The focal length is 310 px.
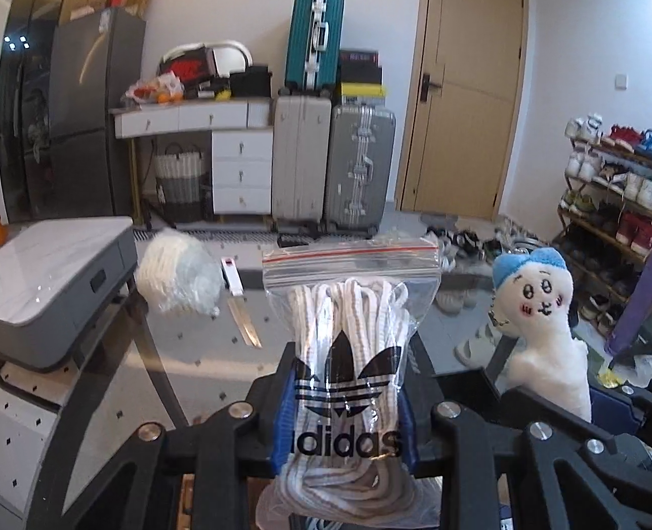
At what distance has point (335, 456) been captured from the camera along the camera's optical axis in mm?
81

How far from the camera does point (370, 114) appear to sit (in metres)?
1.473

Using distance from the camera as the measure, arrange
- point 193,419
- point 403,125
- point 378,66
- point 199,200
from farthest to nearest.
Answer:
point 403,125 → point 199,200 → point 378,66 → point 193,419

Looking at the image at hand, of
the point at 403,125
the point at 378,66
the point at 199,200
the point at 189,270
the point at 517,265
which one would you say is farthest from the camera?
the point at 403,125

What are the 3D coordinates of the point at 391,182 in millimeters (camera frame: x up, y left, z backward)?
(593, -464, -2155)

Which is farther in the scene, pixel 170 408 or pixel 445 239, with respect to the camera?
pixel 445 239

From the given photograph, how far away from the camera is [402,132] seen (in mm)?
1977

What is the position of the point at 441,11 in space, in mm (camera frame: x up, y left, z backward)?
(1775, -764, -1517)

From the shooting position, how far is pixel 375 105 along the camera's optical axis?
1.554m

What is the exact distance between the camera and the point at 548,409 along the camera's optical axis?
8.1 cm

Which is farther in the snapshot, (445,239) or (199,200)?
(199,200)

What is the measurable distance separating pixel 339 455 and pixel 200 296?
0.334 meters

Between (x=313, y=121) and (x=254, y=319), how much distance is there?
1.363 metres

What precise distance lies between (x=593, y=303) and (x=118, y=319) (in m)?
1.780

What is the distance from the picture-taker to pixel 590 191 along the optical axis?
1.212 metres

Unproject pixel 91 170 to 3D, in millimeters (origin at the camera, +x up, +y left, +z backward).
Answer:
(573, 1427, -1424)

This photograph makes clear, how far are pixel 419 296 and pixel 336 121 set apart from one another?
157.5 cm

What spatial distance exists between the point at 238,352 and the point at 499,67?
2.512 meters

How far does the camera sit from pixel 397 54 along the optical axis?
66.72 inches

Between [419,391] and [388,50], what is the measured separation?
7.212ft

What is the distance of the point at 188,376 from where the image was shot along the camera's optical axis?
297 mm

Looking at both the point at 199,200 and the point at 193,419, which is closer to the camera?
the point at 193,419

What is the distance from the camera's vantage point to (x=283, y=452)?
7.0 cm
